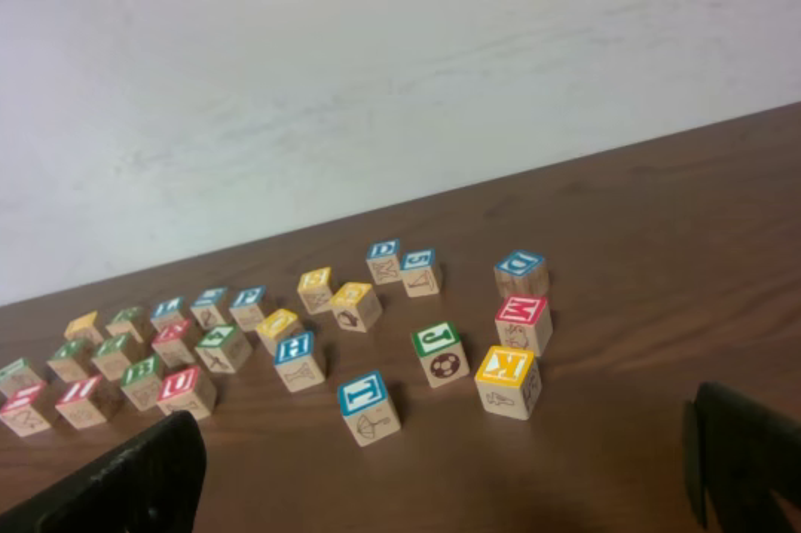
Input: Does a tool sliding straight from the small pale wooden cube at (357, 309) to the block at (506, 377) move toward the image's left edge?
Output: No
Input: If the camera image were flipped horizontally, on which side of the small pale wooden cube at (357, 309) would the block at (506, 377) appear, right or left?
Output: Left
